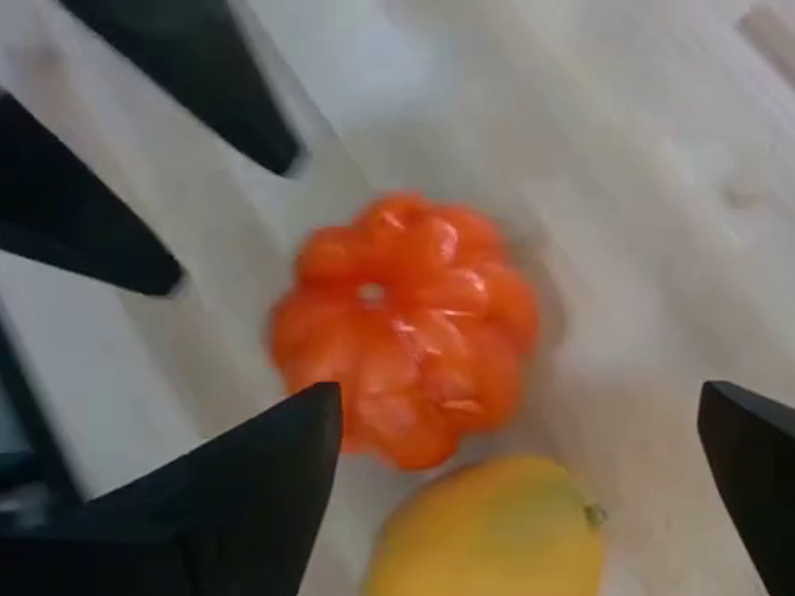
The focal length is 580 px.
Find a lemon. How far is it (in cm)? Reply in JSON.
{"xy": [484, 549], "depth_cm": 14.8}
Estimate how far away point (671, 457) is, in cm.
18.5
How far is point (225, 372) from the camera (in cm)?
23.7
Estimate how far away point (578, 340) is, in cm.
19.6
